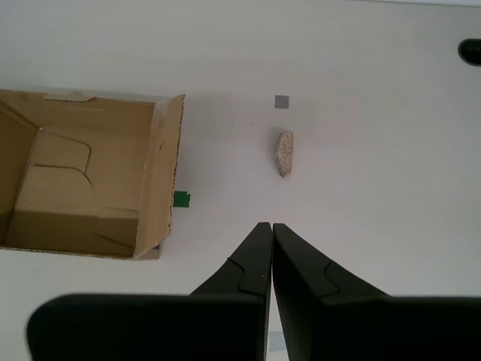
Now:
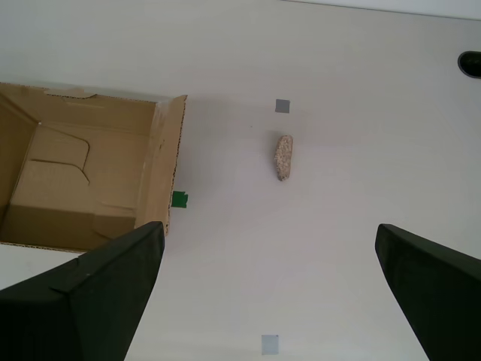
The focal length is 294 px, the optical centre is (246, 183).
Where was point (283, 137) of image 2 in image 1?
[284, 133]
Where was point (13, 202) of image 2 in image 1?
[17, 208]
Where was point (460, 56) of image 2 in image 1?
[460, 44]
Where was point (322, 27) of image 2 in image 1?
[319, 20]
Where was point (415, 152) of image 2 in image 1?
[417, 143]
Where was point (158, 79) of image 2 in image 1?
[157, 79]
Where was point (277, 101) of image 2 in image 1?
[276, 97]
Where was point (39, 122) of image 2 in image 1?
[40, 128]
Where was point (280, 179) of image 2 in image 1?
[282, 175]
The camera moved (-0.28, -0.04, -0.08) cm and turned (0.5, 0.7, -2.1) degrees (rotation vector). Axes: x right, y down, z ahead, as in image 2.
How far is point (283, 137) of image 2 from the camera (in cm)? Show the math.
In image 1: (284, 133)
Lens distortion: small
With the camera's turn undone = (284, 133) rotated by (-0.5, -0.7, 2.1) degrees = (282, 137)
Disparity in x = 282 - 283 = -1 px, too small to triangulate
Depth by eye ≈ 46.0 cm
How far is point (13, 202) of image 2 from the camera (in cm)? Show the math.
In image 1: (17, 208)
Lens distortion: small
With the camera's turn undone = (17, 208) rotated by (-0.5, -0.7, 2.1) degrees = (10, 202)
Disparity in x = 10 - 13 = -3 px, too small to triangulate
Depth by eye ≈ 43.7 cm
